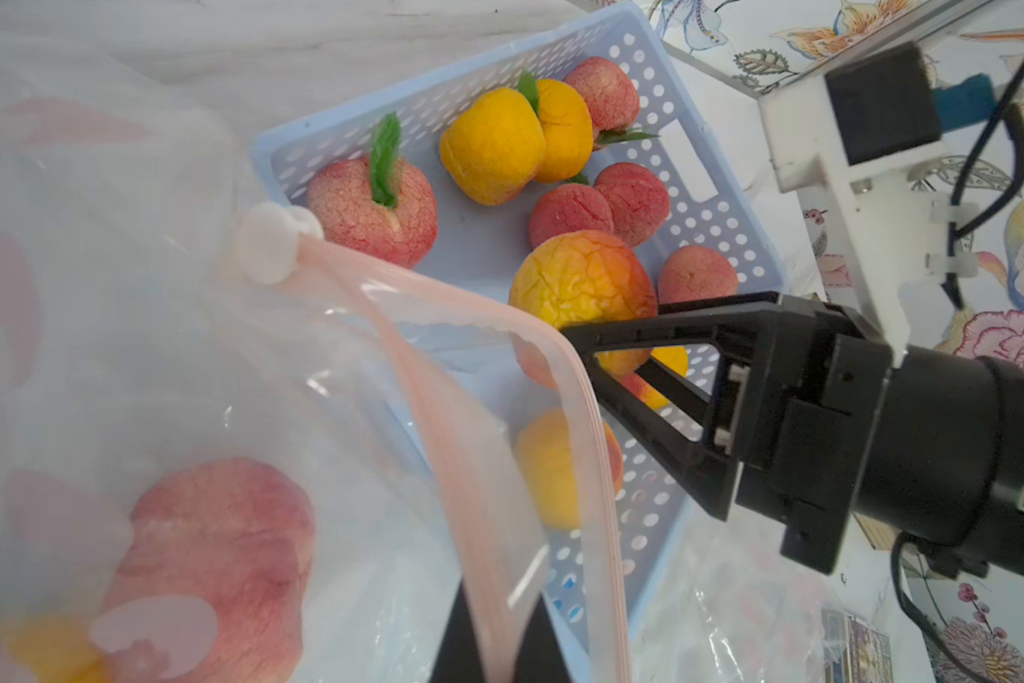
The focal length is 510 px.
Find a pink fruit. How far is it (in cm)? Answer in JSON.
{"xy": [636, 196], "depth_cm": 36.1}
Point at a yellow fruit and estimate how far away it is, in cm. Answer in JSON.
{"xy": [492, 143], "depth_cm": 28.8}
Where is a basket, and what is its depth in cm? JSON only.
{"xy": [332, 137], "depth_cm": 21.4}
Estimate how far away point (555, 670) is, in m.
0.065
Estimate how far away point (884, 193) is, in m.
0.159
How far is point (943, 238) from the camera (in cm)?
17.0
